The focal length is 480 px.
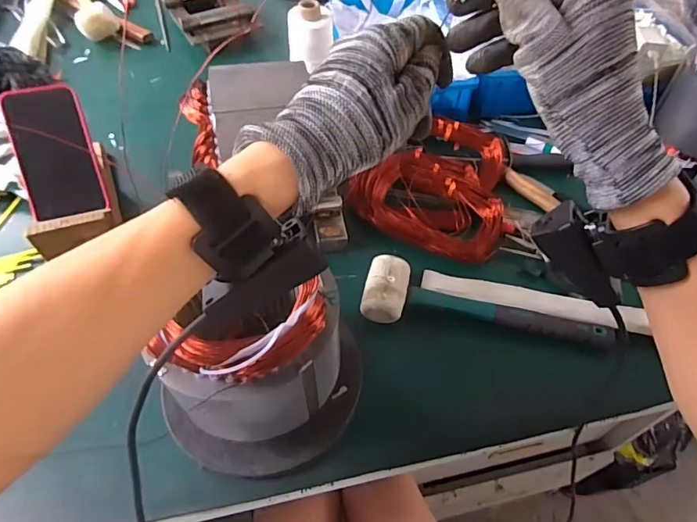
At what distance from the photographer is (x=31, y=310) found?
0.20m

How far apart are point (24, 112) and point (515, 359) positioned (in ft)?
2.11

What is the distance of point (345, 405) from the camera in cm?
48.6

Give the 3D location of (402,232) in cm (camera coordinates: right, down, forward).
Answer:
(7.0, -3.7, 60.7)

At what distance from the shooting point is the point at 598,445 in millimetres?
808

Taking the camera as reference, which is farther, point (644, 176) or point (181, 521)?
point (181, 521)

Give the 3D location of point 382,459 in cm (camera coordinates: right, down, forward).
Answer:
(3.5, 20.4, 48.7)

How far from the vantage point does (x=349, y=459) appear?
472 millimetres

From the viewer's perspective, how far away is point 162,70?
2.801 feet

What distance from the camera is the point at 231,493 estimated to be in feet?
1.48

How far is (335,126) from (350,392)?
1.074 ft

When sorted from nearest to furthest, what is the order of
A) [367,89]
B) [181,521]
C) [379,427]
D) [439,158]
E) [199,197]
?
[199,197], [367,89], [181,521], [379,427], [439,158]

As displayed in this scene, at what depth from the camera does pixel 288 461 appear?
1.466 ft

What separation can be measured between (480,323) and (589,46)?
0.37 metres

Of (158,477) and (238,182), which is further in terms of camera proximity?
(158,477)

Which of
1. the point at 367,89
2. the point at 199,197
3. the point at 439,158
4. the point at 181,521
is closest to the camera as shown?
the point at 199,197

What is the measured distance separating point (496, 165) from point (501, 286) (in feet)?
0.69

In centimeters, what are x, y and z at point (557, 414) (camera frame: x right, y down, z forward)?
(22.7, 16.7, 49.9)

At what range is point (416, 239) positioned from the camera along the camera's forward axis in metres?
0.61

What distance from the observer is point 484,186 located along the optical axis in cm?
67.1

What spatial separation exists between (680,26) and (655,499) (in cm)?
102.1

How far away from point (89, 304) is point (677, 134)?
82.6cm

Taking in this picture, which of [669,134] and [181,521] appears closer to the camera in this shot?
[181,521]
